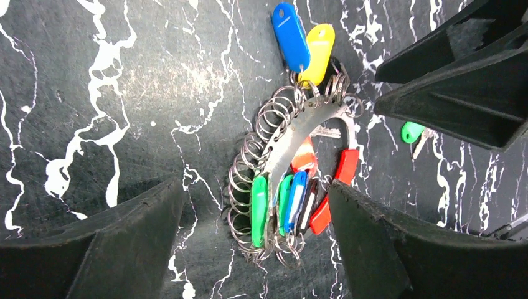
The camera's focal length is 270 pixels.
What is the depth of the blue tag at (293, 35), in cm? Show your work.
Actual span ≈ 1.9 cm
Edge pixels: (278, 42), (303, 32)
Span in pixels = √((303 − 278)² + (42 − 32)²) = 27 px
Depth = focal length × actual span ÷ span in pixels = 270 × 1.9 ÷ 27 = 19.0 cm
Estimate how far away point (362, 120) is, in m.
0.248
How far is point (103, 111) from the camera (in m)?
0.152
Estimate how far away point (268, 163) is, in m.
0.197
